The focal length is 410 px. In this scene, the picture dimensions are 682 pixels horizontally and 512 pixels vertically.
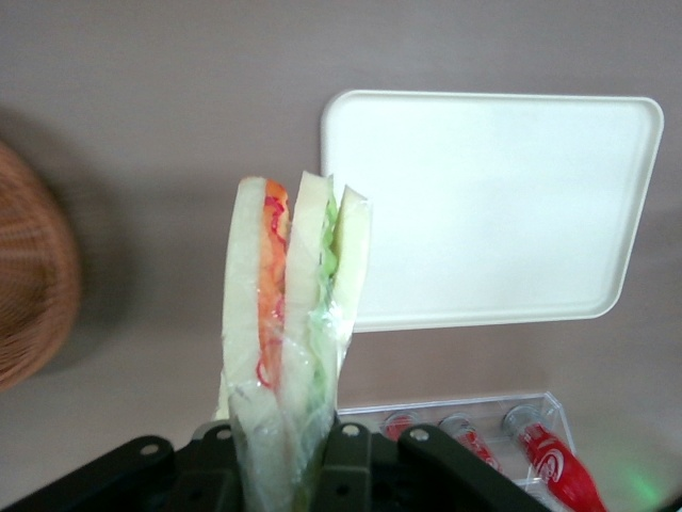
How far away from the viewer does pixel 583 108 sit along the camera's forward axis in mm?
449

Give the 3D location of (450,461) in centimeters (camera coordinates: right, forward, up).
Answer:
(2.6, 10.1, -4.9)

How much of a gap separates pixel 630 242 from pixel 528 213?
0.148 meters

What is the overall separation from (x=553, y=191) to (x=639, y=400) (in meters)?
0.364

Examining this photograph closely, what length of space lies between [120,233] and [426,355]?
1.260 ft

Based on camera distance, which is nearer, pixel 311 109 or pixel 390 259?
pixel 311 109

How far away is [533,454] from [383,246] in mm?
330

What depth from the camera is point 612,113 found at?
45.5 centimetres

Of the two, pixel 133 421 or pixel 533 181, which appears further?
pixel 133 421

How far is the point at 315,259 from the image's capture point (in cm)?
12.7

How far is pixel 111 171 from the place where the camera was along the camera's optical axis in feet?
1.347

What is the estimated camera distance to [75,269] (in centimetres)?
38.8

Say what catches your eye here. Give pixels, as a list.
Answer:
- clear-wrapped sandwich (291, 320)

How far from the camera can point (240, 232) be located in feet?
0.415

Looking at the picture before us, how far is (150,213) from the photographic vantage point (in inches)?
16.88

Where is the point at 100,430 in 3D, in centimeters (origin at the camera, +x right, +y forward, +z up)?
(-29.9, 50.4, -20.7)

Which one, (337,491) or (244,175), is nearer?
(337,491)

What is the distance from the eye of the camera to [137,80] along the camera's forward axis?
1.273ft
